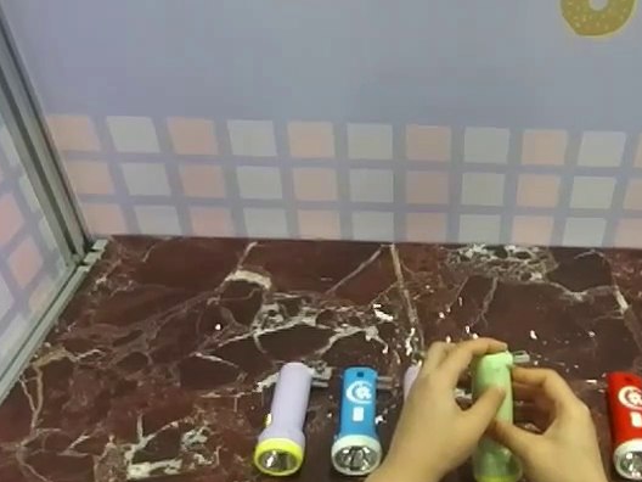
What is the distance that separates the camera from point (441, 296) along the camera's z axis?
2.710ft

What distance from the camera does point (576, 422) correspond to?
0.506 meters

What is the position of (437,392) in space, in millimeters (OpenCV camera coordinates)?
(95, 125, 516)

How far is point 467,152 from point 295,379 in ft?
1.236

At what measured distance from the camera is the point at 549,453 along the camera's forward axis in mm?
497

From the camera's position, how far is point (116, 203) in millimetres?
983

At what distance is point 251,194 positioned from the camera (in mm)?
942

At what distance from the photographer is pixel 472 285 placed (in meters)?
0.836

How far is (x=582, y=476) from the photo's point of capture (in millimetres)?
480

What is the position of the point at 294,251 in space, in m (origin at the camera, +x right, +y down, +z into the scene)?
(-0.035, 0.015, 0.927)

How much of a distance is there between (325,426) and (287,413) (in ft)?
0.164

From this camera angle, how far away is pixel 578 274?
32.90 inches

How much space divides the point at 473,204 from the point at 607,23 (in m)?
0.297

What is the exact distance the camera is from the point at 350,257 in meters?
0.903

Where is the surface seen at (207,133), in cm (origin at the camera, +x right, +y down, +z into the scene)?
(-14.5, -14.1, 89.1)
